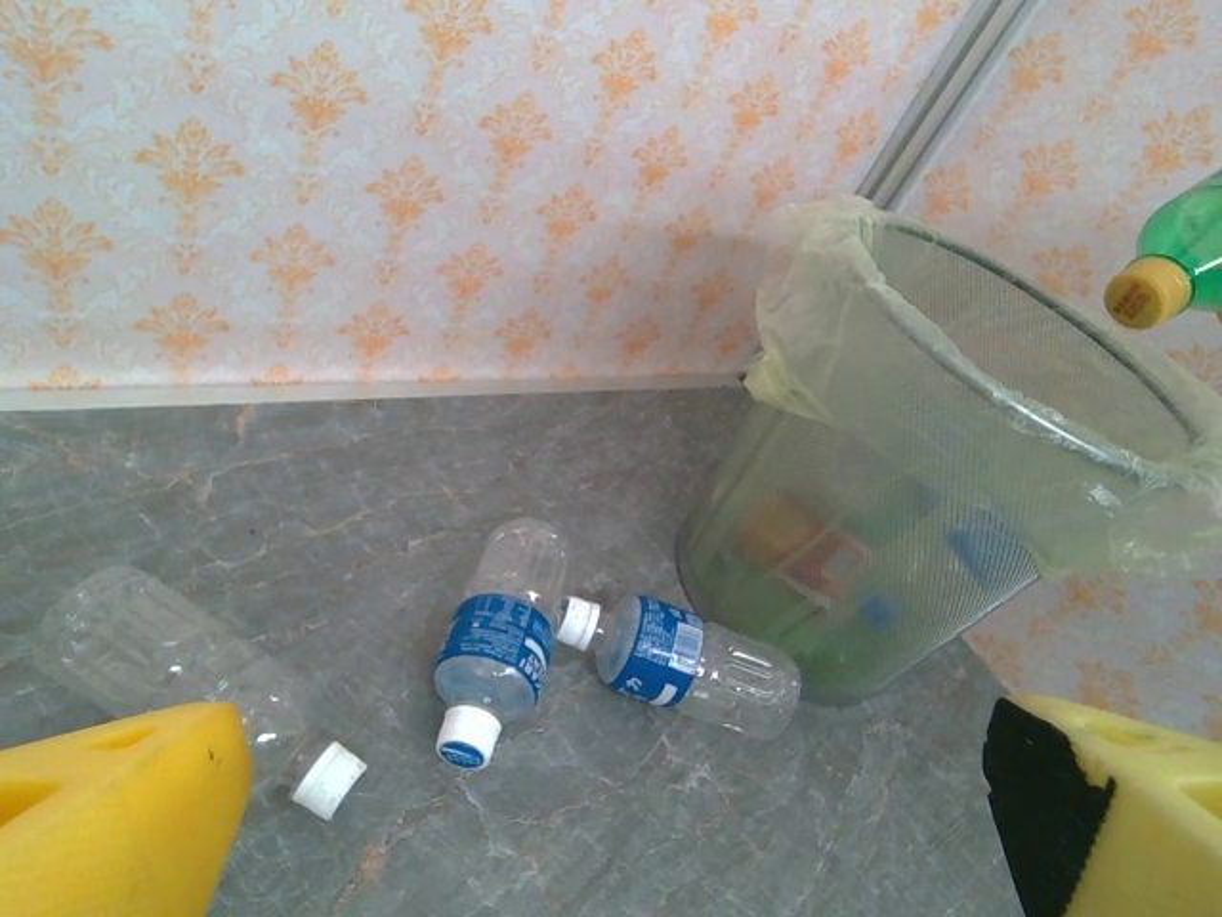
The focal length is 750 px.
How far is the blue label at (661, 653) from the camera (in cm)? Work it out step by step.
True size ≈ 6.1 cm
Edges: (645, 700), (678, 608)
Size in the image = √((678 − 645)² + (700 − 608)²) = 98 px
Distance from the camera = focal length × true size ÷ size in the image = 750 × 6.1 ÷ 98 = 46.7 cm
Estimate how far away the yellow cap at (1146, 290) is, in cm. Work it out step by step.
True size ≈ 3.1 cm
Edges: (1129, 264), (1166, 319)
Size in the image = √((1166 − 1129)² + (319 − 264)²) = 66 px
Distance from the camera = focal length × true size ÷ size in the image = 750 × 3.1 ÷ 66 = 35.2 cm
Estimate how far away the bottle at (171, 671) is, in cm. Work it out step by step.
True size ≈ 16.2 cm
Edges: (59, 600), (352, 786)
Size in the image = √((352 − 59)² + (786 − 600)²) = 347 px
Distance from the camera = focal length × true size ÷ size in the image = 750 × 16.2 ÷ 347 = 35.0 cm
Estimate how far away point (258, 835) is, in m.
0.360
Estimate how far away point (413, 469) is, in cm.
57.8
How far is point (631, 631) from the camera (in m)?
0.470
